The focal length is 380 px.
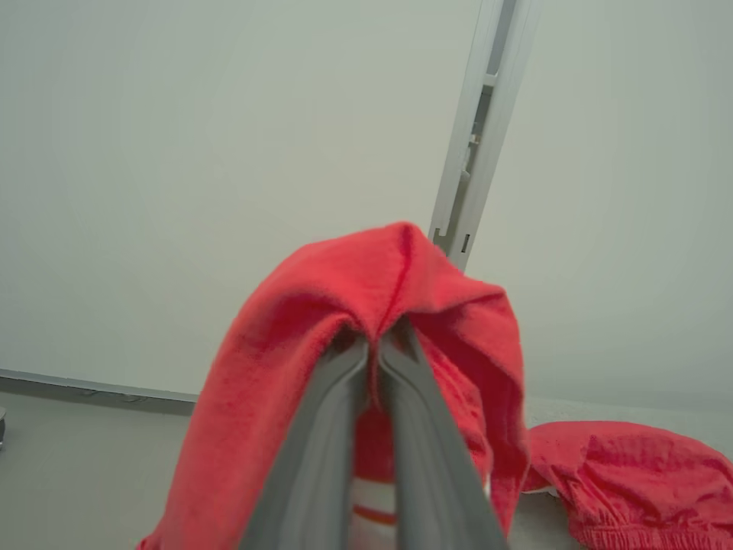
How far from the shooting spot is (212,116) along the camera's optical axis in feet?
1.913

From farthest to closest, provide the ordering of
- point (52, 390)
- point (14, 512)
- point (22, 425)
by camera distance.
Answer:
1. point (52, 390)
2. point (22, 425)
3. point (14, 512)

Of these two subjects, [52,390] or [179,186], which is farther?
[52,390]

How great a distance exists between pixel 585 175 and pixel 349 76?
431 mm

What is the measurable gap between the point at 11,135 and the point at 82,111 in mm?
131

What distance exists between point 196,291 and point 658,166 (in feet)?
2.786

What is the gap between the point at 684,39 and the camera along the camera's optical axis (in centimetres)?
56.3

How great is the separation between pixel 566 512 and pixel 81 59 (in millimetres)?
833

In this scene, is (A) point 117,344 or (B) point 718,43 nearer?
(B) point 718,43

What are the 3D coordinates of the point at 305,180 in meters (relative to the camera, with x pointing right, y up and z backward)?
(-0.103, 0.159, -0.630)

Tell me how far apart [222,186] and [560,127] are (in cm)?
56.8

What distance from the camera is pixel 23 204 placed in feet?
2.019

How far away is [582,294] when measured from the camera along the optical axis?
73.1 cm

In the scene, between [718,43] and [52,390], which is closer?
[718,43]

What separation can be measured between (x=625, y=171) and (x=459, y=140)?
0.296 m

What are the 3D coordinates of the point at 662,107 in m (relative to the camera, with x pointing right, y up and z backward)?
(0.485, 0.275, -0.604)

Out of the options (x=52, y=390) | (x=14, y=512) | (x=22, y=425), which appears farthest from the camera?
(x=52, y=390)

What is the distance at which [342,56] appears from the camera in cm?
56.1

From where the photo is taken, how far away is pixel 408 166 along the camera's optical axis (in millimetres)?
633

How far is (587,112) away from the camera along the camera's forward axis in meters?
0.605

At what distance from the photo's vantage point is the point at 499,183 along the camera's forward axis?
0.651 m

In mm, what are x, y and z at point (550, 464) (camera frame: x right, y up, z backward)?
(144, -149, -293)

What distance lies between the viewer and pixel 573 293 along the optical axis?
0.730 metres
